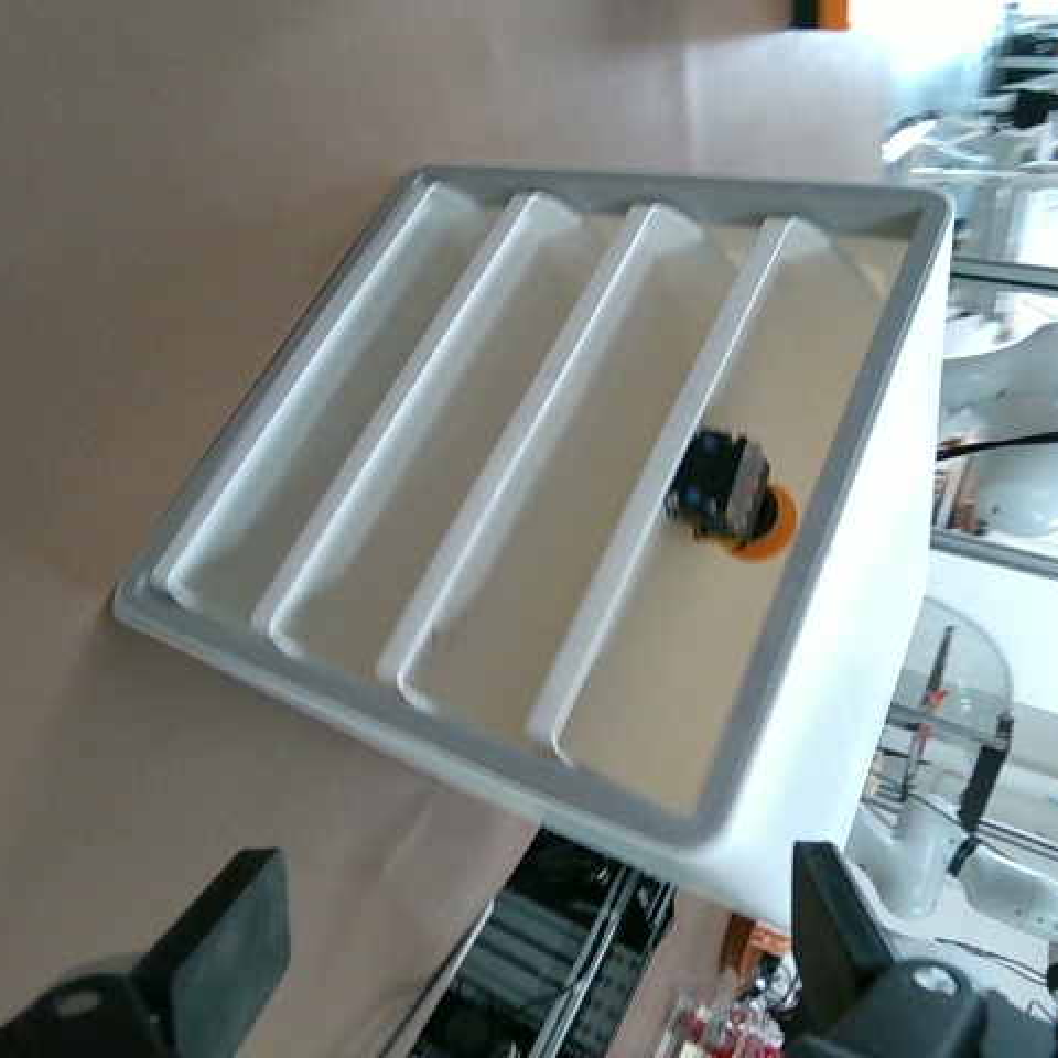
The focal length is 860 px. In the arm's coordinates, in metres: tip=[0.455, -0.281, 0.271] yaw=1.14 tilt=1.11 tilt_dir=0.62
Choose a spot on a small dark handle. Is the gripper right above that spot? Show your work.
Small dark handle: at (730, 492)
Where the gripper would land: left of the image
Error right in the image: about 0.183 m
Error up in the image: about -0.016 m
Image right, in the arm's axes = (cos(yaw), sin(yaw)) = (cos(1.14), sin(1.14)) = (0.418, 0.909)
Image up, in the arm's axes = (-sin(yaw), cos(yaw)) = (-0.909, 0.418)
Move = error right * image right + error up * image up = 0.183 * (0.418, 0.909) + (-0.016) * (-0.909, 0.418) = (0.091, 0.160) m
Goal = tip + move = (0.455, -0.281) + (0.091, 0.160) = (0.546, -0.121) m
Distance to move = sqrt(0.091^2 + 0.160^2) = 0.184 m
Lined up (within 0.02 m)? 0.184 >= 0.02, so no
